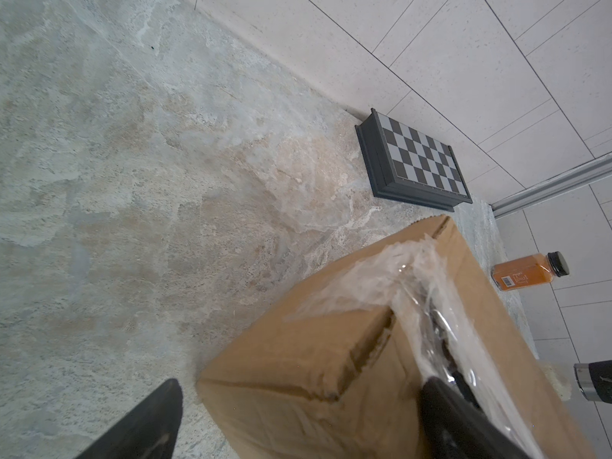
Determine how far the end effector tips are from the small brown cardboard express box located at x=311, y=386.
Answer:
about 1.6 centimeters
